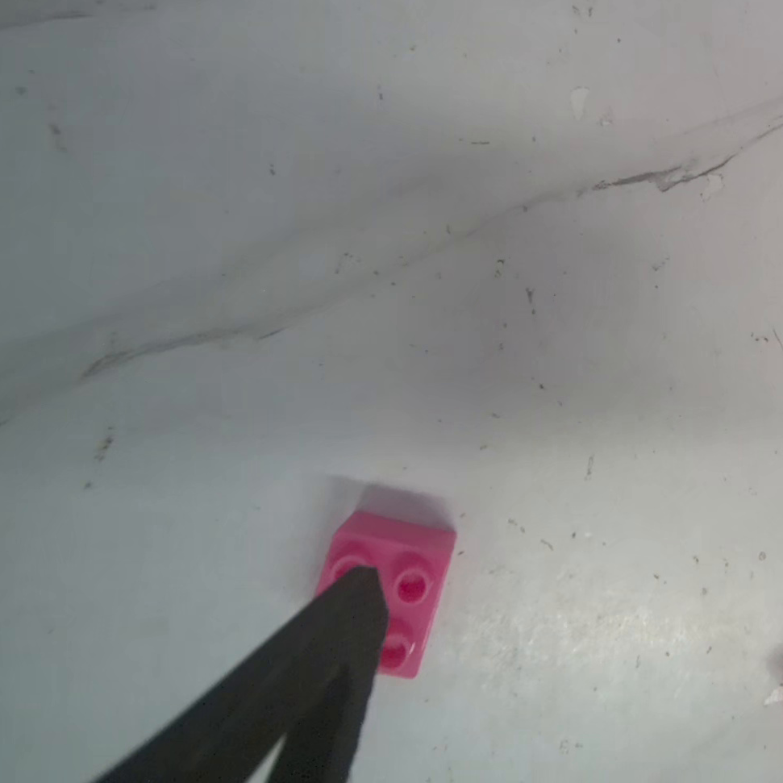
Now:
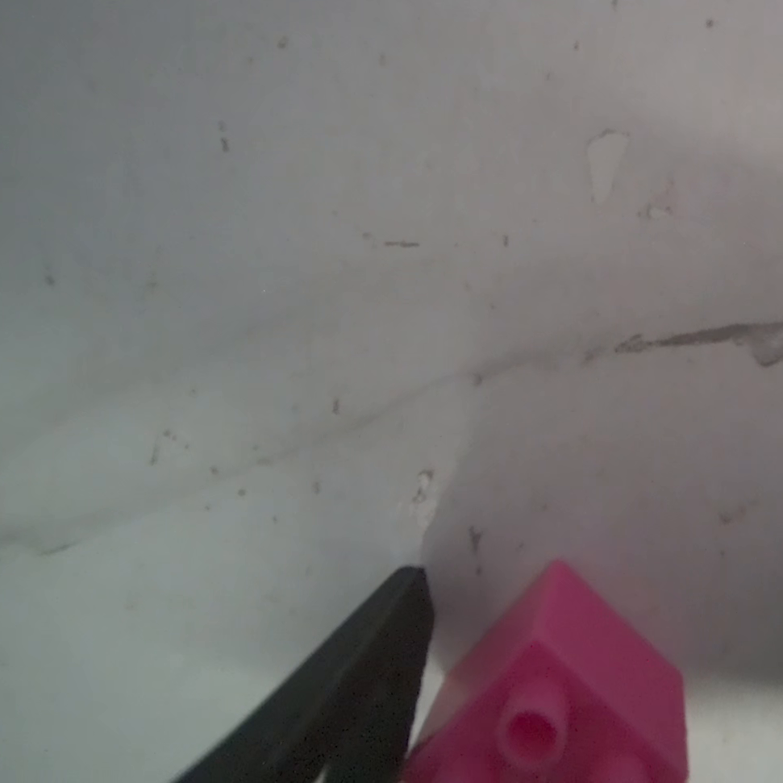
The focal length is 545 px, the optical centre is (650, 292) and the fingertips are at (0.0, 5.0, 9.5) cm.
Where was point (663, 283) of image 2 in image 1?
[613, 155]
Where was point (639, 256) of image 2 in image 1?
[601, 143]
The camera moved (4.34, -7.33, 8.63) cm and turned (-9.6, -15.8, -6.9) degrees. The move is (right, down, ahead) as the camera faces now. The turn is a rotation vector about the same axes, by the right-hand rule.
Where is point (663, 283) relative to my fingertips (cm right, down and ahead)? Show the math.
Same point in image 1: (613, 155)
Lens distortion: small, but non-square pixels can throw off triangulation
Depth ≈ 9.1 cm
Right of the camera = (x - centre x) × depth / focal length = (663 - 650) × 9.1 / 545 = 0.2 cm
Down from the camera = (y - centre y) × depth / focal length = (283 - 292) × 9.1 / 545 = -0.2 cm
From the fingertips = (right, down, depth) - fingertips = (0.2, -0.2, 9.1) - (0.0, 5.0, 9.5) = (0.2, -5.2, -0.4) cm
If I closed now, would that point be between the fingertips? no
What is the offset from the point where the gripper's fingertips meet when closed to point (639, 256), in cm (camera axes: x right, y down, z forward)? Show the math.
Same point in image 1: (601, 143)
Lens distortion: small, but non-square pixels can throw off triangulation
Depth ≈ 9.1 cm
Right of the camera = (x - centre x) × depth / focal length = (639 - 650) × 9.1 / 545 = -0.2 cm
Down from the camera = (y - centre y) × depth / focal length = (256 - 292) × 9.1 / 545 = -0.6 cm
From the fingertips = (right, down, depth) - fingertips = (-0.2, -0.6, 9.1) - (0.0, 5.0, 9.5) = (-0.2, -5.6, -0.4) cm
If I closed now, would that point be between the fingertips? no
